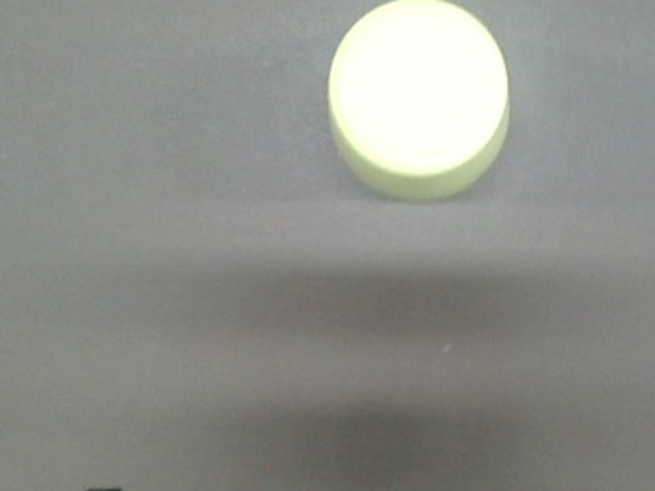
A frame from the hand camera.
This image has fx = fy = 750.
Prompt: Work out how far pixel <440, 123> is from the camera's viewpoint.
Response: Approx. 23.3 cm

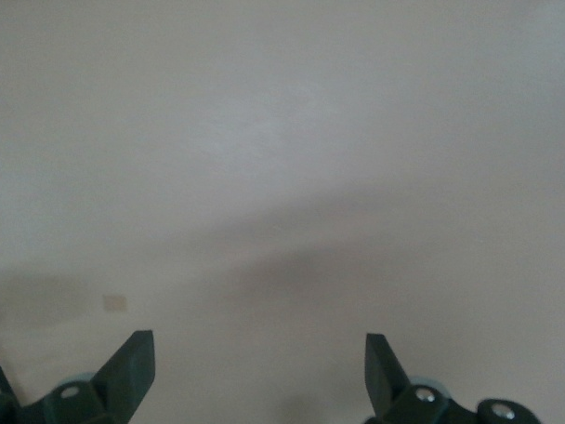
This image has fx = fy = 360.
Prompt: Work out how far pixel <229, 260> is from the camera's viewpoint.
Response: Approx. 47.2 cm

